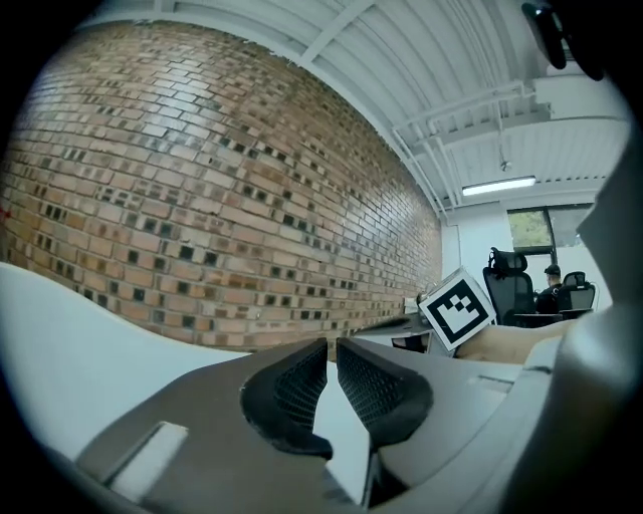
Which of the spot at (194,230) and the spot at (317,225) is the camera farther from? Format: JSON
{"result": "spot at (317,225)"}
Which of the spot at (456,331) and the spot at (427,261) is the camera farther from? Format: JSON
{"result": "spot at (427,261)"}
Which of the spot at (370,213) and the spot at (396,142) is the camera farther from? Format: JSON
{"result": "spot at (396,142)"}
